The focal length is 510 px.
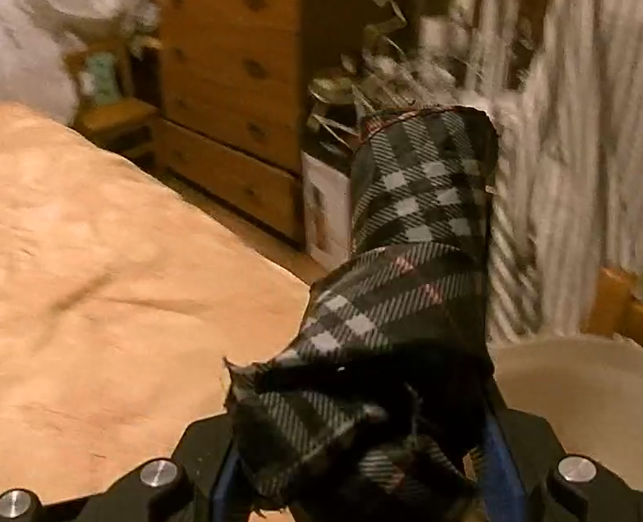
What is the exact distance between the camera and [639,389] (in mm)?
301

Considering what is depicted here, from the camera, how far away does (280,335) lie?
1.201 ft

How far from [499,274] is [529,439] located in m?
0.735

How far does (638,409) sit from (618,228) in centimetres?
38.1

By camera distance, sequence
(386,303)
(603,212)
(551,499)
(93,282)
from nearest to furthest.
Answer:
(551,499), (386,303), (93,282), (603,212)

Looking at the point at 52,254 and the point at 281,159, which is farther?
the point at 281,159

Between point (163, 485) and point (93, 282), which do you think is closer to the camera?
point (163, 485)

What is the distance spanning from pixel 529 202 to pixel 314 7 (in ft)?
2.284

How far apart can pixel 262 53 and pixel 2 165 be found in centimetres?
73.4

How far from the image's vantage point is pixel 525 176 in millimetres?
729

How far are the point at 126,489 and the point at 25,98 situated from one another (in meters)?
1.989

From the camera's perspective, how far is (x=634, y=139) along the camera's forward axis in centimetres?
57.2

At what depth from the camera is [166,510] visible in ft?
0.241

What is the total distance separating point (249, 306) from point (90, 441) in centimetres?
16.3

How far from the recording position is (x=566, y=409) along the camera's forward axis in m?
0.336

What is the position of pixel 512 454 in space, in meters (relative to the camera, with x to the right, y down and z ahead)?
(0.034, 0.035, 0.081)

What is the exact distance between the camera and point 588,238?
24.94 inches

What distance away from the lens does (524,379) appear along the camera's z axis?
1.050ft

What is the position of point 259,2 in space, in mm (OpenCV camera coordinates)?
(-171, -656, 1157)

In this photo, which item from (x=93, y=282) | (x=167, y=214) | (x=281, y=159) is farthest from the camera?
(x=281, y=159)

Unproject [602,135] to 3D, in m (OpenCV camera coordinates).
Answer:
(0.381, -0.173, 0.596)

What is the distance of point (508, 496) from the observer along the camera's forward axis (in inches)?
2.91

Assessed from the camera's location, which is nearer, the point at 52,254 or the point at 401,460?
the point at 401,460
